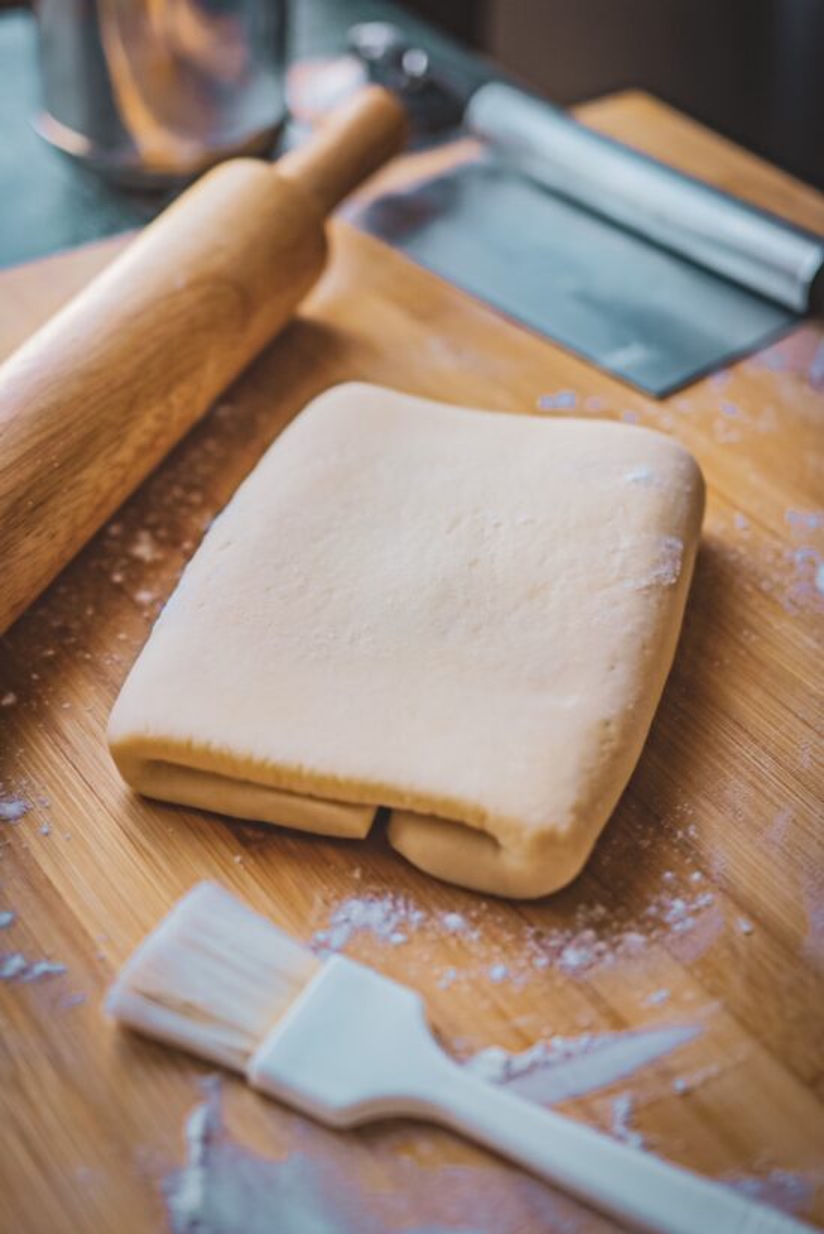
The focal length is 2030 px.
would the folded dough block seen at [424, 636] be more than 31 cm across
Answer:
no
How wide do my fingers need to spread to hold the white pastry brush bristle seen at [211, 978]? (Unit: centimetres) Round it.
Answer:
4 cm
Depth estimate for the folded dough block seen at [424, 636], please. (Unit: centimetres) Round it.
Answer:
48 cm
